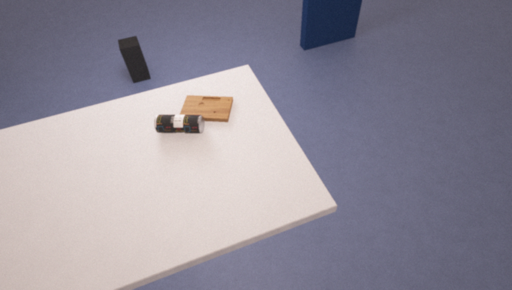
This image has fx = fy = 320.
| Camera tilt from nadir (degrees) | 41 degrees |
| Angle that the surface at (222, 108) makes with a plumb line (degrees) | 90 degrees |
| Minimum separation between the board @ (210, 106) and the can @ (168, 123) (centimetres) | 1.4 cm |
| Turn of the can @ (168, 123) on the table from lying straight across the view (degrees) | 4 degrees |
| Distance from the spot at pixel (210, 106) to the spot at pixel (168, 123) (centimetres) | 14.9 cm |
